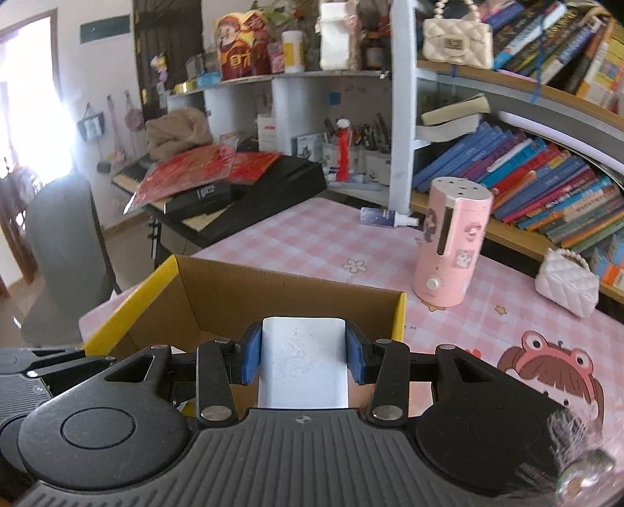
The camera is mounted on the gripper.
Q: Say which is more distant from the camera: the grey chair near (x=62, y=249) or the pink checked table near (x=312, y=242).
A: The grey chair.
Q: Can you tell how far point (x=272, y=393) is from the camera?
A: Approximately 10.7 centimetres.
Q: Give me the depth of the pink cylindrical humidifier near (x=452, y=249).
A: Approximately 31.8 centimetres.
